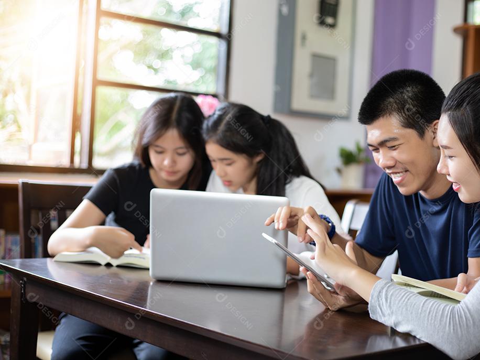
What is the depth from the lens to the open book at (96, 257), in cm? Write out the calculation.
Edge pixels: (58, 254), (150, 261)
Physical size across the view ≈ 25.1 cm
Size in the image = √((150 - 58)² + (261 - 254)²) = 92 px
Focal length ≈ 610 px
Distance from the camera = focal length × physical size / size in the image = 610 × 25.1 / 92 = 166.4 cm
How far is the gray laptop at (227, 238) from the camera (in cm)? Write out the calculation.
Edge pixels: (150, 233), (287, 243)
Physical size across the view ≈ 31.7 cm
Size in the image = √((287 - 150)² + (243 - 233)²) = 137 px
Distance from the camera = focal length × physical size / size in the image = 610 × 31.7 / 137 = 141.1 cm
